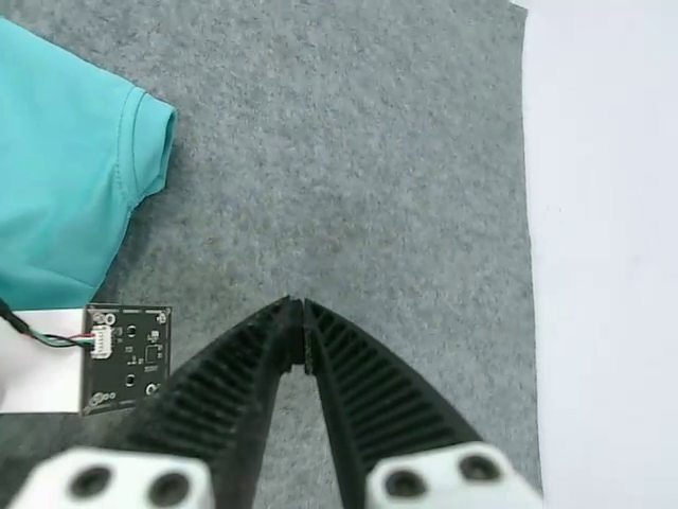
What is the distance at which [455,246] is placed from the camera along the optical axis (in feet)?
1.546

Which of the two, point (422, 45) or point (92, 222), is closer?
point (92, 222)

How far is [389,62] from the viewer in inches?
18.05

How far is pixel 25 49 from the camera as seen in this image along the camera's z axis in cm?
27.6

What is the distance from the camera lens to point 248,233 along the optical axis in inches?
13.68

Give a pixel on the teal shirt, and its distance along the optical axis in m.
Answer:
[73, 180], 0.280 m

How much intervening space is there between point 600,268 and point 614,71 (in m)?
0.204

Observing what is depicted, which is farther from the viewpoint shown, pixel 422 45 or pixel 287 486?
pixel 422 45

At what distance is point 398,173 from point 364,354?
35.0 centimetres

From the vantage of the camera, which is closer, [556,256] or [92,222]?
[92,222]

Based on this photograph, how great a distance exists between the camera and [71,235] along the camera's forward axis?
27.4 centimetres

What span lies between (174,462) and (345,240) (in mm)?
325

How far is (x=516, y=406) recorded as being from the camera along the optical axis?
0.489 metres

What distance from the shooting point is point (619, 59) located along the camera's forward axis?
1.622 feet

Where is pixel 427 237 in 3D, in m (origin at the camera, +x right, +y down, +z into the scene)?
(0.088, -0.011, 0.451)

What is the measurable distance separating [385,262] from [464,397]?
5.95 inches

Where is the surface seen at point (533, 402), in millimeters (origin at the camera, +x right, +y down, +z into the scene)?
(209, 160, 505)

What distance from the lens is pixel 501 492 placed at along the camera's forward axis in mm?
72

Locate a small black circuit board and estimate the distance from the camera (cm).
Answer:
(127, 344), 17.3 cm
